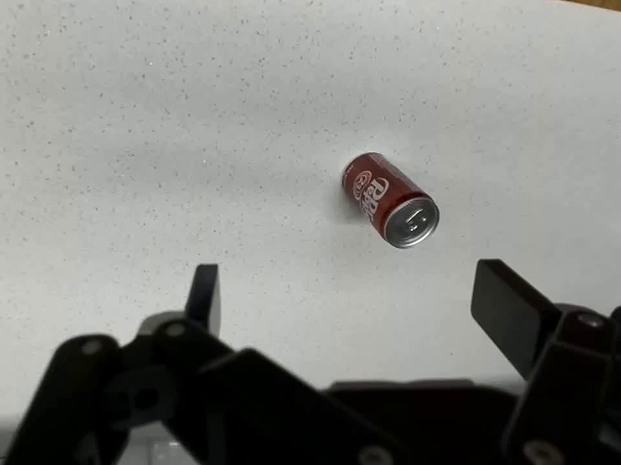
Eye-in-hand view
check: width of the Dr Pepper can @ 398,207 < 3 centimeters?
Options: Yes | No
No
the depth at the Dr Pepper can @ 398,207?
Options: 23.0 centimeters | 42.0 centimeters
42.0 centimeters
